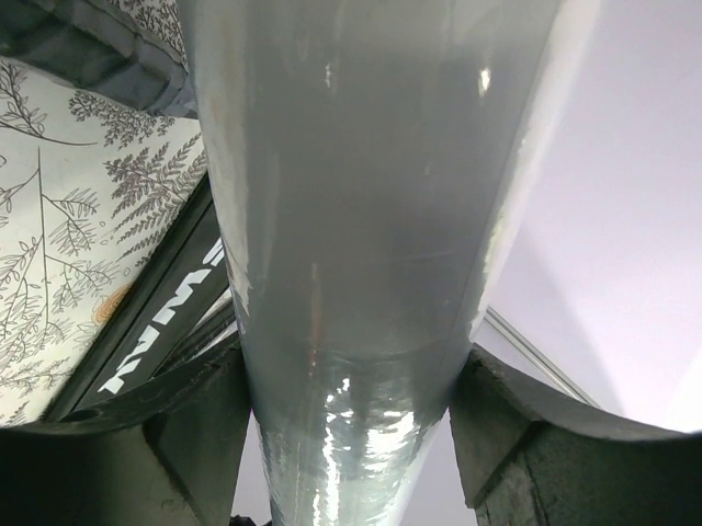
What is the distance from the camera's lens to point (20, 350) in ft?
0.760

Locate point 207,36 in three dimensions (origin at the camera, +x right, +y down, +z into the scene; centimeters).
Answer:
(-2.1, -3.3, 6.1)

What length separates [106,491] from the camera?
0.060 metres

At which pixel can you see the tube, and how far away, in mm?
(351, 197), 68 mm

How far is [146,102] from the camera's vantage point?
13.5 cm

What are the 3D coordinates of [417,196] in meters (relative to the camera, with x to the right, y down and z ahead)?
(0.010, -0.011, 0.068)

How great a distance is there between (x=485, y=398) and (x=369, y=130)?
64 millimetres

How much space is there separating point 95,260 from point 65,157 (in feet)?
0.269

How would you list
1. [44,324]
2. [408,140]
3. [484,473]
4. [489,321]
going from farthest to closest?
[489,321] > [44,324] > [484,473] > [408,140]

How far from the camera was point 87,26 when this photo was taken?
0.337ft

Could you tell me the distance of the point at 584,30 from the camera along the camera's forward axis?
6.1cm

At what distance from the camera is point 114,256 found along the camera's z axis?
0.239 m

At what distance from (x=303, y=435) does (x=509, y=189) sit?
0.265ft

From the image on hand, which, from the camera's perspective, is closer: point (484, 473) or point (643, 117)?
point (484, 473)

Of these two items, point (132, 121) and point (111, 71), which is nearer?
point (111, 71)

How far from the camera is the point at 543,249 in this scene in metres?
0.837

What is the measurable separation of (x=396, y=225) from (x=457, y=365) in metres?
0.050

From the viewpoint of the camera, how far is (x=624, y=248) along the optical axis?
0.706 m
